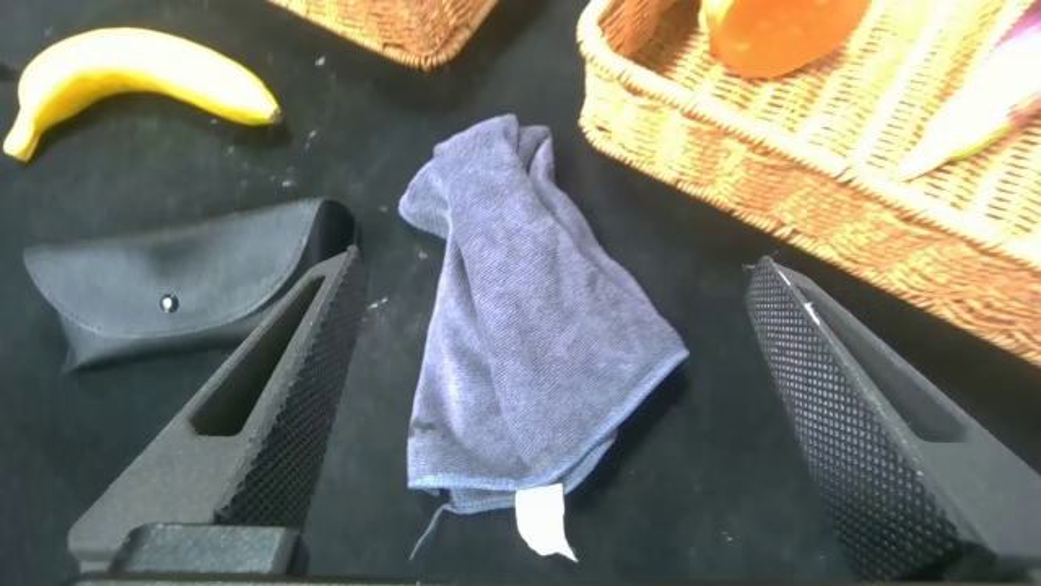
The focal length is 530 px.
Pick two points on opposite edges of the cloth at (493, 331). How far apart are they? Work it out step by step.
Actual span ≈ 17.1 cm
Opposite edges: (406, 192), (584, 476)
Span in the image = √((584 - 406)² + (476 - 192)²) = 335 px
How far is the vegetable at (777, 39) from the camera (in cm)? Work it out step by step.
Actual span ≈ 6.7 cm
Opposite edges: (709, 39), (843, 39)
Span in the image = 843 - 709 = 134 px
Distance from the camera = focal length · actual span / span in the image = 530 · 6.7 / 134 = 26.5 cm
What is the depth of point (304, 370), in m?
0.09
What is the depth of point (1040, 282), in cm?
19.4
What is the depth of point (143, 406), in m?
0.28
